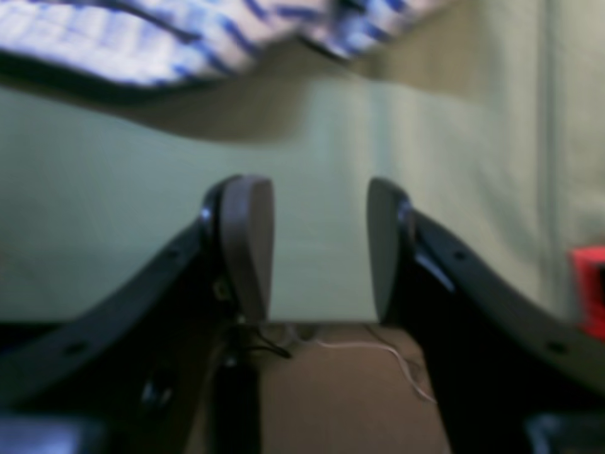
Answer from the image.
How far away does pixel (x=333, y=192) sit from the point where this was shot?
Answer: 21.2 cm.
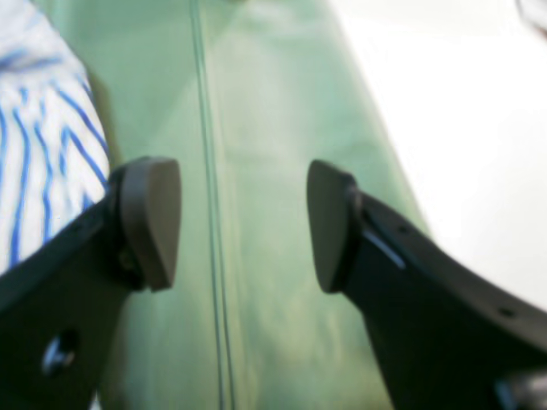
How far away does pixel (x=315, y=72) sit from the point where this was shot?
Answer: 31.5 cm.
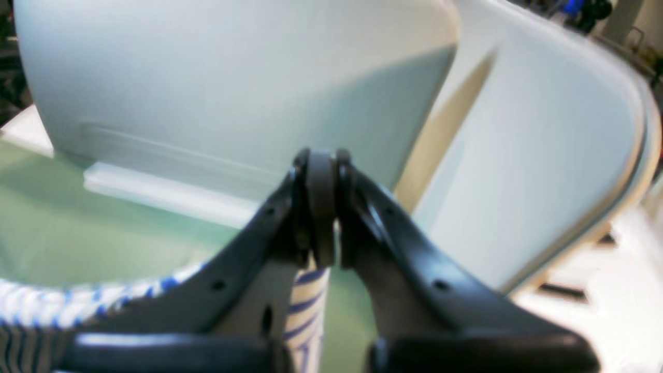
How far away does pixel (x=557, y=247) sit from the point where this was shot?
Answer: 22.3 cm.
